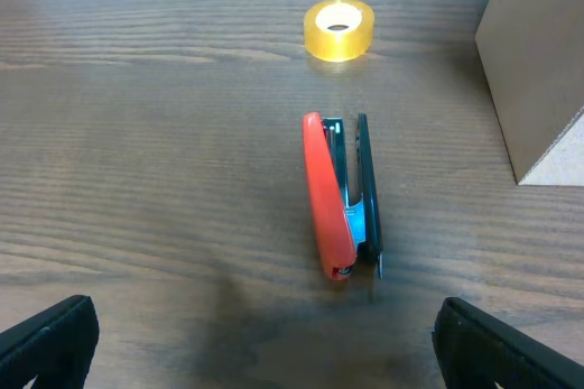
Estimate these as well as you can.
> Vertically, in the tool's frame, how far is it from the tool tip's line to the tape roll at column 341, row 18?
6.7 centimetres up
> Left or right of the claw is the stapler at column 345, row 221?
right
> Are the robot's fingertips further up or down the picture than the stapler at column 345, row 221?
down
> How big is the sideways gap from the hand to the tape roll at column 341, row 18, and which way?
6.0 centimetres to the right
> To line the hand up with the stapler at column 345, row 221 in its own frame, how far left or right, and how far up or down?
4.2 centimetres to the right, then 2.3 centimetres down
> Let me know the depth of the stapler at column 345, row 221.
18.1 centimetres
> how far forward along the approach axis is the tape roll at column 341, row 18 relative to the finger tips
23.5 centimetres
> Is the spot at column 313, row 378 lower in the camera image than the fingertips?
yes
